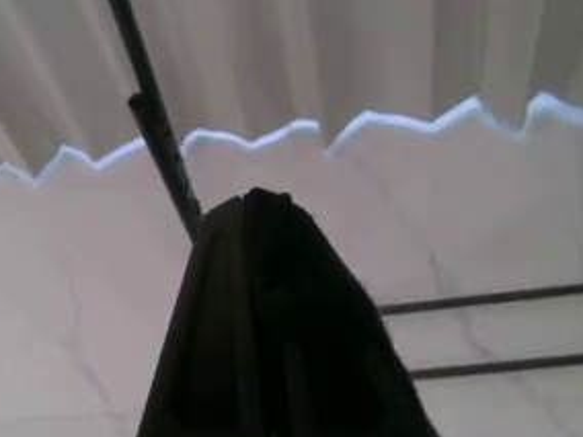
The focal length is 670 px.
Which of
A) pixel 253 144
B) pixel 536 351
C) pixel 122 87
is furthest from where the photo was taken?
pixel 253 144

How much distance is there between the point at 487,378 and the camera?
128.2cm

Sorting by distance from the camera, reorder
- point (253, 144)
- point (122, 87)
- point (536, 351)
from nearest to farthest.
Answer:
1. point (536, 351)
2. point (122, 87)
3. point (253, 144)

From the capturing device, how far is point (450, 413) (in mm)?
1249

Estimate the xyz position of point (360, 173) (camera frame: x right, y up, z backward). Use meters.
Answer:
(0.153, 0.103, -1.580)

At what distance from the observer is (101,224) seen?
1.574 m

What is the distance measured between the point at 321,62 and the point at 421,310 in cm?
55.9

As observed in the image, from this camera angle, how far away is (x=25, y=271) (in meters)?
1.520

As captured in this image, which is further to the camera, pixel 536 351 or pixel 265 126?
pixel 265 126

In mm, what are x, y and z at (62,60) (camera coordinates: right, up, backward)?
(-506, 351, -1424)

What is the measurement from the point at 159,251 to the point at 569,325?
2.802 feet

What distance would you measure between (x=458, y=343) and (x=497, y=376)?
90 millimetres

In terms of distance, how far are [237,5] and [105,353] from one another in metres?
0.776

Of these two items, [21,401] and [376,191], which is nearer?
[21,401]

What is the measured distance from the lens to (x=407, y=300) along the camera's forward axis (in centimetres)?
139.1

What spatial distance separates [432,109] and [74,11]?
0.824m

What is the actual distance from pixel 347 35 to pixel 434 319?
0.614 metres

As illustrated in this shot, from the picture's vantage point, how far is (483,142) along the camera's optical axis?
159.0 centimetres

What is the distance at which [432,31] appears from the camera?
1417 millimetres

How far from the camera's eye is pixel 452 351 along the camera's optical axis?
4.323ft

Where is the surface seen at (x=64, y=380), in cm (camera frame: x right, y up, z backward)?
(-48.3, -34.7, -135.7)

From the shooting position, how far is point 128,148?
1.668 m

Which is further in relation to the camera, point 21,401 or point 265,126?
point 265,126
